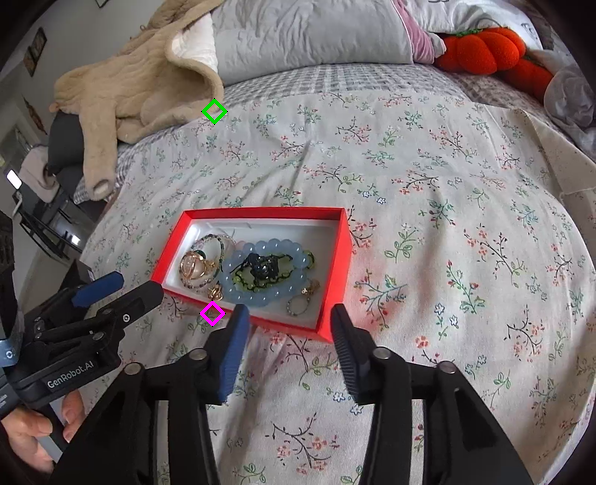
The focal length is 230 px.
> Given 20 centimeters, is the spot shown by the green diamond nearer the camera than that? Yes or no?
No.
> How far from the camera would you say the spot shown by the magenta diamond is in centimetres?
Approx. 22.8 centimeters.
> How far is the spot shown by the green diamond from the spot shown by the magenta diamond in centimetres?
Approx. 42.7 centimeters.
